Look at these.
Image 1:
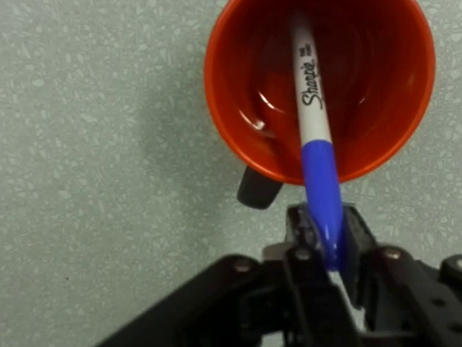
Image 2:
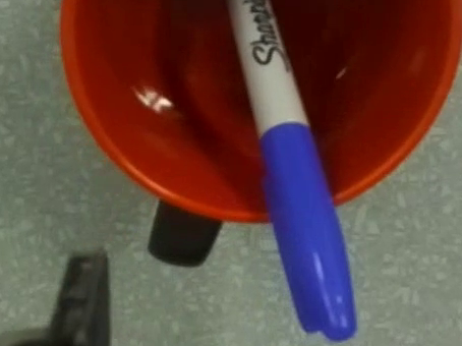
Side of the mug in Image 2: left.
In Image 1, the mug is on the right.
